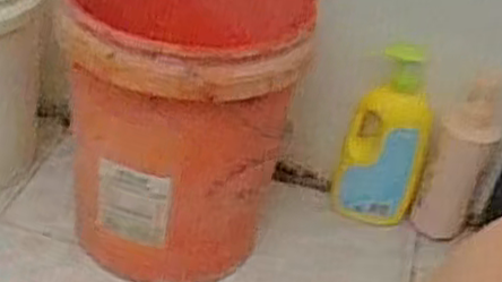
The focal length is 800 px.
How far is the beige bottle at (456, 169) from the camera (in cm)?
123.1
